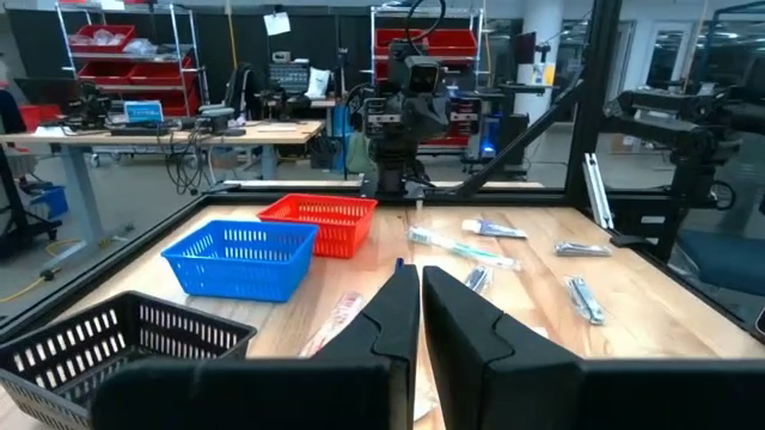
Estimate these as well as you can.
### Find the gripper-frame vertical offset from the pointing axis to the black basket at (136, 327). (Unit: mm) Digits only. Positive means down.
161

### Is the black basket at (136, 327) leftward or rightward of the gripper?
left

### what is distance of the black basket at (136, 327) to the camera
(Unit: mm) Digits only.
356

